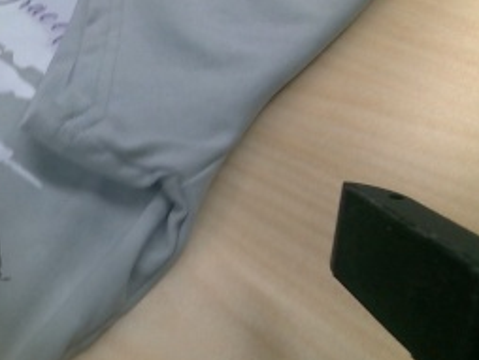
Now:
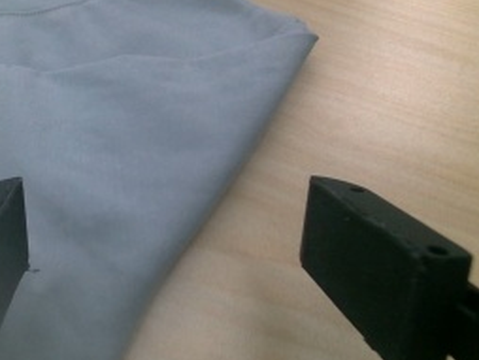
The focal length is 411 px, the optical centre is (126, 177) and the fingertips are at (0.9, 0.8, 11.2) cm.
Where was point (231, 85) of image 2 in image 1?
out of view
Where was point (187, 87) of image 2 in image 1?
out of view
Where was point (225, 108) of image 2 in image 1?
[320, 2]
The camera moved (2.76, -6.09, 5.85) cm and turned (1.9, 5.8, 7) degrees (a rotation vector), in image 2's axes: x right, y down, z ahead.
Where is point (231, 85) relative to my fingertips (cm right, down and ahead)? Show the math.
Same point in image 1: out of view, so can't triangulate
Estimated depth ≈ 14.8 cm
Right of the camera = (x − centre x) × depth ÷ focal length = (231 − 126) × 14.8 ÷ 411 = 3.8 cm
Down from the camera = (y − centre y) × depth ÷ focal length = (85 − 177) × 14.8 ÷ 411 = -3.3 cm
From the fingertips = (right, down, depth) − fingertips = (3.8, -3.3, 14.8) − (0.9, 0.8, 11.2) = (2.9, -4.1, 3.6) cm
Between the fingers? no
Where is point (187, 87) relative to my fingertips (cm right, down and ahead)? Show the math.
Same point in image 1: out of view, so can't triangulate
Estimated depth ≈ 14.9 cm
Right of the camera = (x − centre x) × depth ÷ focal length = (187 − 126) × 14.9 ÷ 411 = 2.2 cm
Down from the camera = (y − centre y) × depth ÷ focal length = (87 − 177) × 14.9 ÷ 411 = -3.3 cm
From the fingertips = (right, down, depth) − fingertips = (2.2, -3.3, 14.9) − (0.9, 0.8, 11.2) = (1.3, -4.1, 3.7) cm
Between the fingers? no
